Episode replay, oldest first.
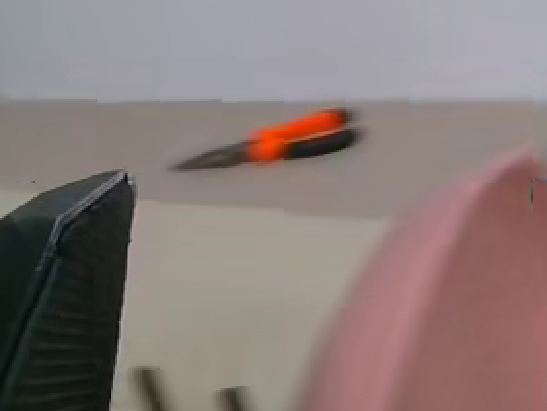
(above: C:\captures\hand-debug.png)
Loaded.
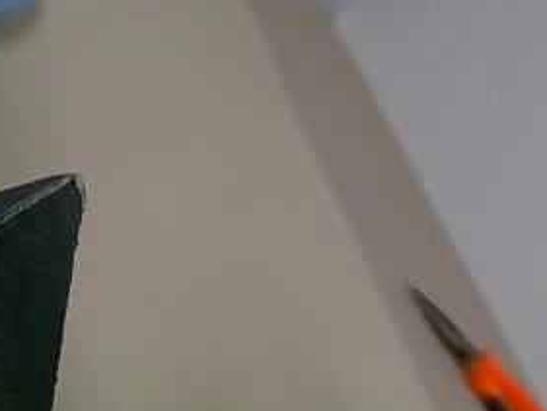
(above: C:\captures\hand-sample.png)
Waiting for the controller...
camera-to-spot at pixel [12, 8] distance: 38.6 cm.
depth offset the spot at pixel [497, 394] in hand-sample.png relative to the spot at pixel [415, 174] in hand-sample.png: -21.9 cm.
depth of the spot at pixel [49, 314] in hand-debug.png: 7.0 cm.
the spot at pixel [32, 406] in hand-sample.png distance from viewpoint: 8.4 cm.
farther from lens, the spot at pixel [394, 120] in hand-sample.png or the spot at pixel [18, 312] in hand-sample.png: The spot at pixel [394, 120] in hand-sample.png.
